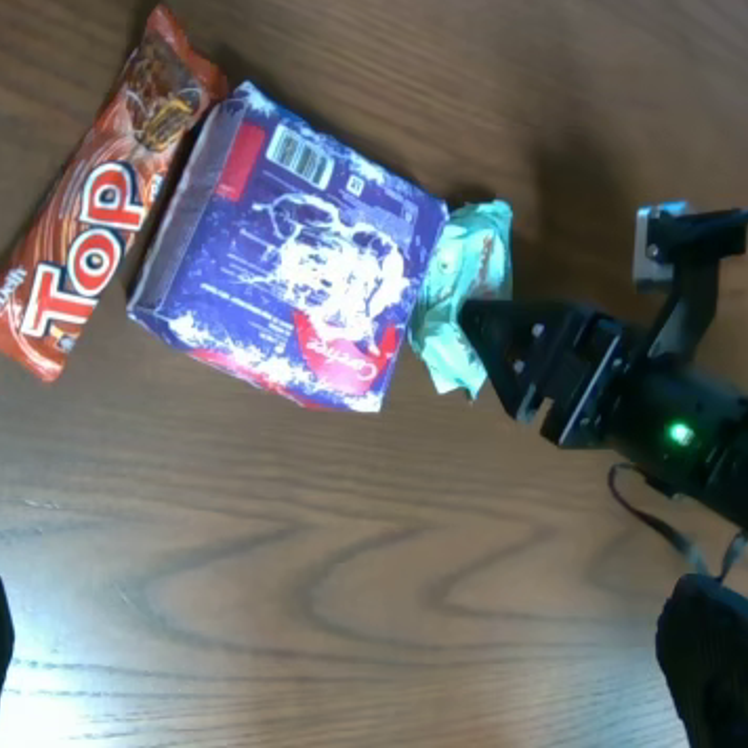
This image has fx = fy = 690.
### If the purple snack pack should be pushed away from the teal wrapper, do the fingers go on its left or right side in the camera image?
right

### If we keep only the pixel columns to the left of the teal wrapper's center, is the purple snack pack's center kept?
yes

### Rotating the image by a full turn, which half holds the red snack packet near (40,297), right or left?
left

